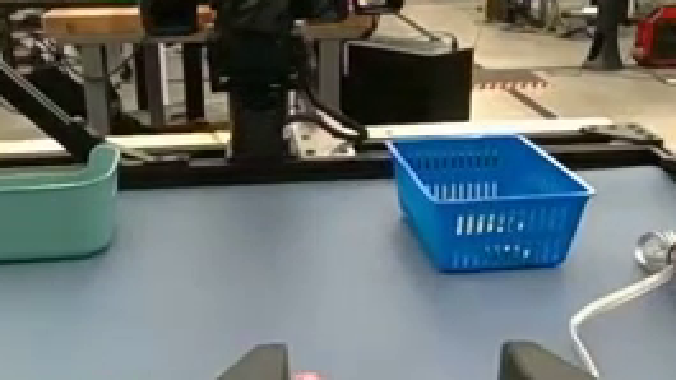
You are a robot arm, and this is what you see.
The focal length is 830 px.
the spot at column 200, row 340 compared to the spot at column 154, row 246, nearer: spot at column 200, row 340
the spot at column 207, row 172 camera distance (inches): 30
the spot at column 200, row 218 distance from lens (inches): 27
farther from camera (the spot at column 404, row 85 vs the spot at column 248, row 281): spot at column 404, row 85
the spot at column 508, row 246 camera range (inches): 22
